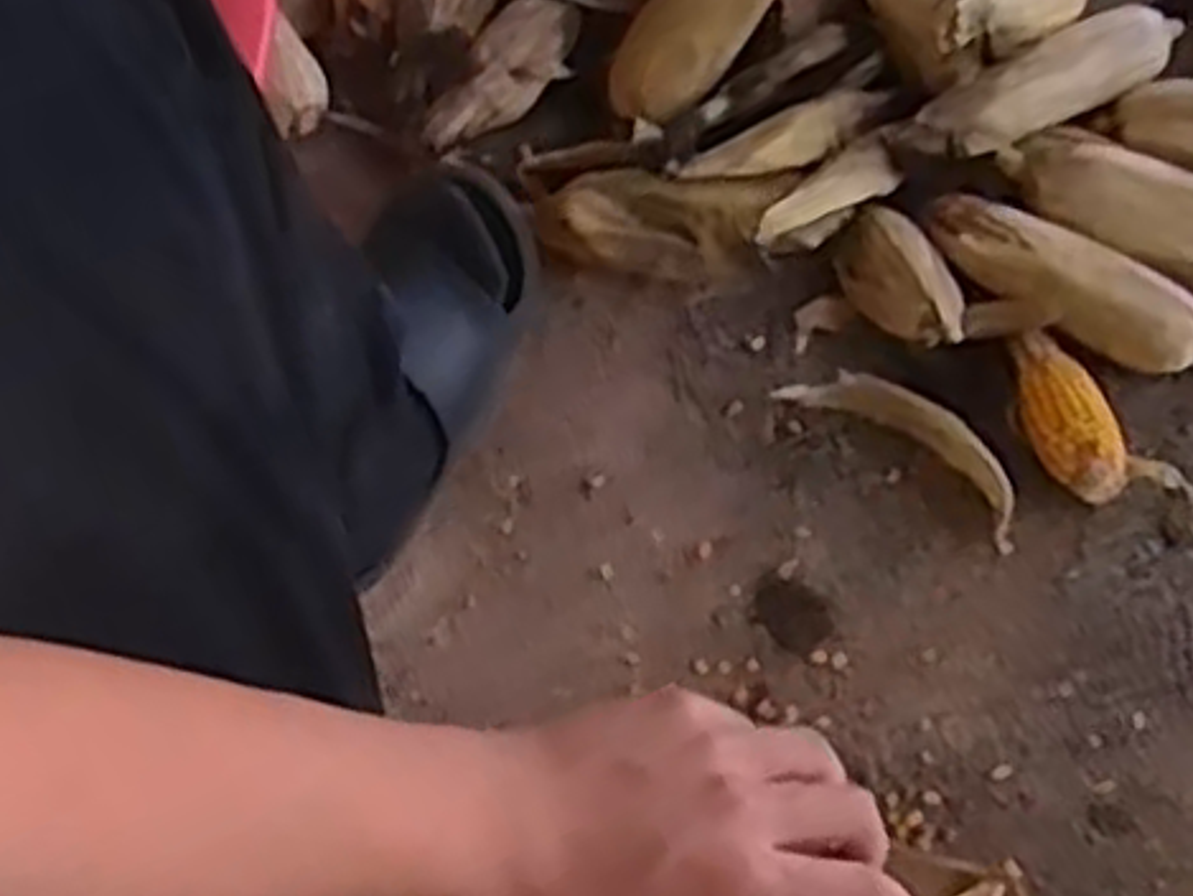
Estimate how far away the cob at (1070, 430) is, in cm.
97.5
